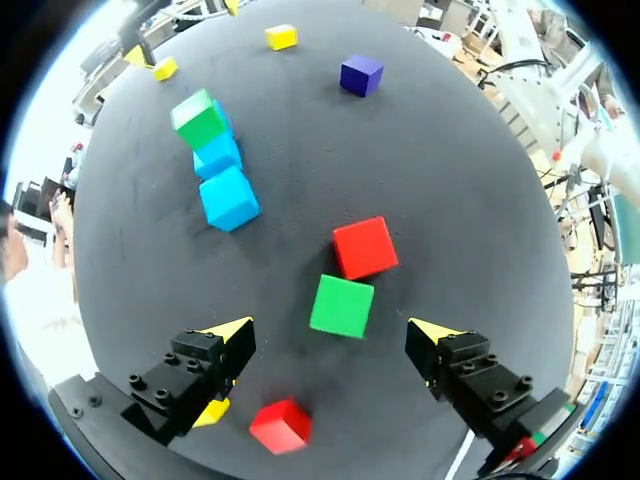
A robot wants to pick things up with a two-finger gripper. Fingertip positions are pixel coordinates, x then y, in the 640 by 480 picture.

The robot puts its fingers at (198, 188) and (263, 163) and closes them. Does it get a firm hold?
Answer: No

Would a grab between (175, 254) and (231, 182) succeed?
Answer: No

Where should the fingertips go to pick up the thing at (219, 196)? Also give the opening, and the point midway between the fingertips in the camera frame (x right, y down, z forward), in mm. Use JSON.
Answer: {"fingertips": [[206, 221], [266, 186]], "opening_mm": 54, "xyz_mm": [-69, -30, 142]}

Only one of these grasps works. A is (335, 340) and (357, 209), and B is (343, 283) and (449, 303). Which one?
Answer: A

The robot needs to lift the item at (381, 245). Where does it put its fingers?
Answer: [[297, 295], [399, 263]]

